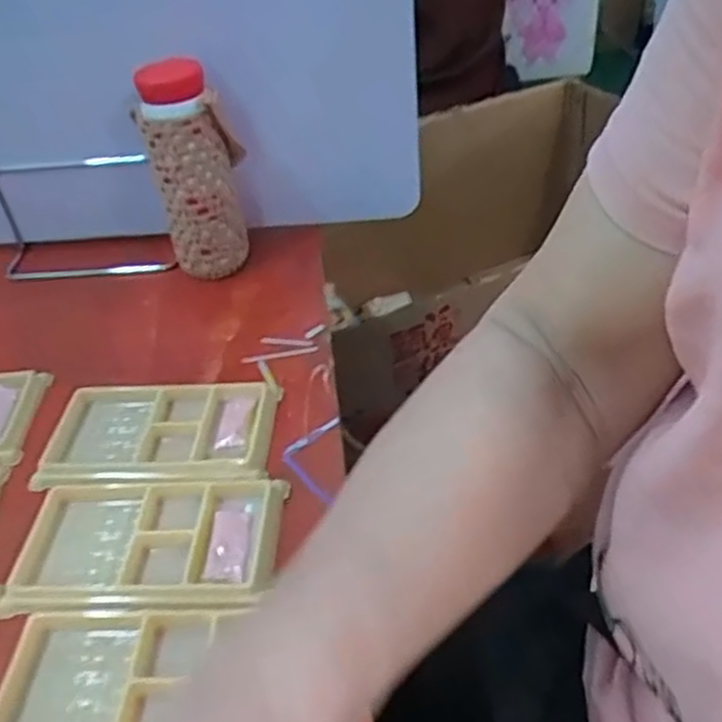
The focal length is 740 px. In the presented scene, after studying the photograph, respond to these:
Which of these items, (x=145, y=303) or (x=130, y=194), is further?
(x=130, y=194)

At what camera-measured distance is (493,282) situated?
744 mm

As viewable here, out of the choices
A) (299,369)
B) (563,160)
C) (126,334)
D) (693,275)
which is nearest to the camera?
(693,275)

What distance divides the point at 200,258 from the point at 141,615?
30.2 cm

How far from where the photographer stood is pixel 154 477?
42.8cm

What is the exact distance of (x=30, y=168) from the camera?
60.9cm

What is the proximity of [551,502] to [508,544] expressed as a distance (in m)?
0.028

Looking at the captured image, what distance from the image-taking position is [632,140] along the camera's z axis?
0.877ft

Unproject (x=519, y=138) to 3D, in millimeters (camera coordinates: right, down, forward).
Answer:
(254, -356, 1194)

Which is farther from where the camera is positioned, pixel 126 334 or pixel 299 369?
pixel 126 334

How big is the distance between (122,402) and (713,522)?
1.194 ft

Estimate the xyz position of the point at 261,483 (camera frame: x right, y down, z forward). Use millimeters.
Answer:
(-55, 68, 414)

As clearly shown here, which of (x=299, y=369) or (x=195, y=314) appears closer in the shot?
(x=299, y=369)

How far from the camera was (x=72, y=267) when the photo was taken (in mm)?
622

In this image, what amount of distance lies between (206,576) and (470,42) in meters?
1.026

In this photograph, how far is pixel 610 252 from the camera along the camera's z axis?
301 mm

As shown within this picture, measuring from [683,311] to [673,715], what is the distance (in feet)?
0.553

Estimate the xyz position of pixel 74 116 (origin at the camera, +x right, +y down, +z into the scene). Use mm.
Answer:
(-209, -178, 544)

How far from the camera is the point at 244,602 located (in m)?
0.362

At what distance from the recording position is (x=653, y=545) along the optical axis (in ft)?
0.884

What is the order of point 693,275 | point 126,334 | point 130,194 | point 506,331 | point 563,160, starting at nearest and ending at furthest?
1. point 693,275
2. point 506,331
3. point 126,334
4. point 130,194
5. point 563,160

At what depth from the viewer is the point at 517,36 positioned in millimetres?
1637

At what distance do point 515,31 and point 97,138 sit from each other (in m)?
1.310
